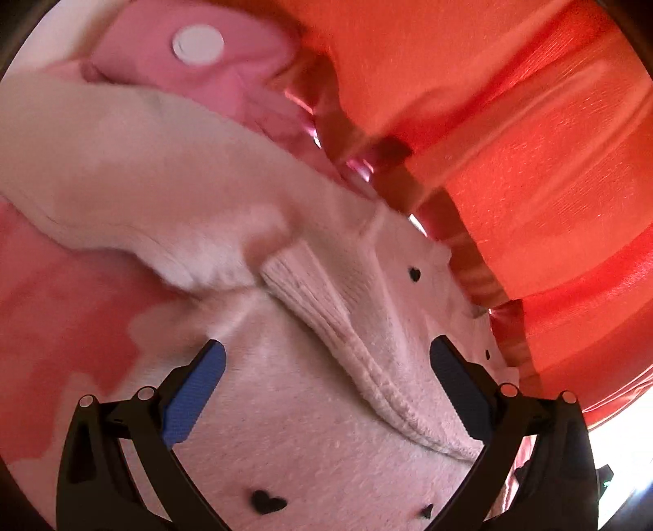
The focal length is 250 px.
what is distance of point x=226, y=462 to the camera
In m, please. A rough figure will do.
Close to 0.09 m.
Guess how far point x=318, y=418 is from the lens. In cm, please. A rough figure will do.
Approximately 14 cm.
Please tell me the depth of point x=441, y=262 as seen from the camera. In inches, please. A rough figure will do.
12 in or so.
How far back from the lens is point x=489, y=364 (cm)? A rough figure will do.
Estimated at 35 cm.
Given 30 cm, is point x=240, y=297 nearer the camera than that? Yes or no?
yes
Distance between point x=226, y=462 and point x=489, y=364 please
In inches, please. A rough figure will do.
Around 17 in.
